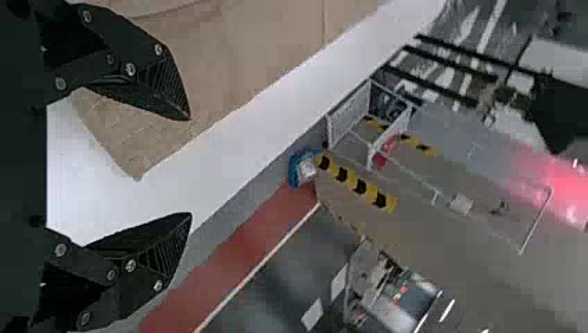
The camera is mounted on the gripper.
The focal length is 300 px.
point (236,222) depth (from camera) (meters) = 2.24
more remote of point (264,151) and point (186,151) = point (264,151)
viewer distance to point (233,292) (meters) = 2.90
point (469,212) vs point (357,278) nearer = point (469,212)
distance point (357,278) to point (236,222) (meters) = 6.37
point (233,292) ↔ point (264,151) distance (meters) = 2.66
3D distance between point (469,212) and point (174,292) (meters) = 2.18
